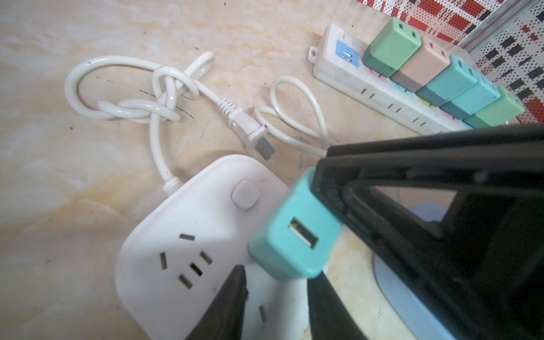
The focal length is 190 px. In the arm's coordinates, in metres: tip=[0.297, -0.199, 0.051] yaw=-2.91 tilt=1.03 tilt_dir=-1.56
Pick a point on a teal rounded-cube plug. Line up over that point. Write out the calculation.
Teal rounded-cube plug: pixel (294, 235)
Spot straight below the gripper: (275, 276)
Error right in the image ≈ -0.002 m
Error up in the image ≈ 0.012 m
Image right, in the arm's axes = (cos(yaw), sin(yaw)) = (cos(-2.91), sin(-2.91)) = (-0.973, -0.230)
Image up, in the arm's axes = (-sin(yaw), cos(yaw)) = (0.230, -0.973)
Move = error right · image right + error up · image up = -0.002 · (-0.973, -0.230) + 0.012 · (0.230, -0.973) = (0.005, -0.011) m
Goal = tip + move = (0.297, -0.199) + (0.005, -0.011) = (0.302, -0.210) m
Distance to move = √(0.005² + (-0.011)²) = 0.012 m
Lined up already (within 0.02 m)? 0.012 < 0.02, so yes
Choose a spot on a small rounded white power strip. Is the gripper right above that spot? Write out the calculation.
Small rounded white power strip: pixel (182, 223)
Spot straight below the gripper: (275, 276)
Error right in the image ≈ -0.048 m
Error up in the image ≈ 0.023 m
Image right, in the arm's axes = (cos(yaw), sin(yaw)) = (cos(-2.91), sin(-2.91)) = (-0.973, -0.230)
Image up, in the arm's axes = (-sin(yaw), cos(yaw)) = (0.230, -0.973)
Move = error right · image right + error up · image up = -0.048 · (-0.973, -0.230) + 0.023 · (0.230, -0.973) = (0.052, -0.011) m
Goal = tip + move = (0.297, -0.199) + (0.052, -0.011) = (0.349, -0.210) m
Distance to move = √(0.052² + (-0.011)²) = 0.053 m
Lined up (within 0.02 m)? 0.053 ≥ 0.02, so no
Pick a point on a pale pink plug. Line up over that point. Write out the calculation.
Pale pink plug: pixel (424, 68)
Spot straight below the gripper: (275, 276)
Error right in the image ≈ 0.177 m
Error up in the image ≈ 0.204 m
Image right, in the arm's axes = (cos(yaw), sin(yaw)) = (cos(-2.91), sin(-2.91)) = (-0.973, -0.230)
Image up, in the arm's axes = (-sin(yaw), cos(yaw)) = (0.230, -0.973)
Move = error right · image right + error up · image up = 0.177 · (-0.973, -0.230) + 0.204 · (0.230, -0.973) = (-0.125, -0.239) m
Goal = tip + move = (0.297, -0.199) + (-0.125, -0.239) = (0.172, -0.438) m
Distance to move = √((-0.125)² + (-0.239)²) = 0.270 m
Lined up already (within 0.02 m)? 0.270 ≥ 0.02, so no
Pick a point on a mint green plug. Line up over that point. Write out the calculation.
Mint green plug: pixel (391, 46)
Spot straight below the gripper: (275, 276)
Error right in the image ≈ 0.128 m
Error up in the image ≈ 0.213 m
Image right, in the arm's axes = (cos(yaw), sin(yaw)) = (cos(-2.91), sin(-2.91)) = (-0.973, -0.230)
Image up, in the arm's axes = (-sin(yaw), cos(yaw)) = (0.230, -0.973)
Move = error right · image right + error up · image up = 0.128 · (-0.973, -0.230) + 0.213 · (0.230, -0.973) = (-0.076, -0.237) m
Goal = tip + move = (0.297, -0.199) + (-0.076, -0.237) = (0.221, -0.436) m
Distance to move = √((-0.076)² + (-0.237)²) = 0.249 m
Lined up already (within 0.02 m)? 0.249 ≥ 0.02, so no
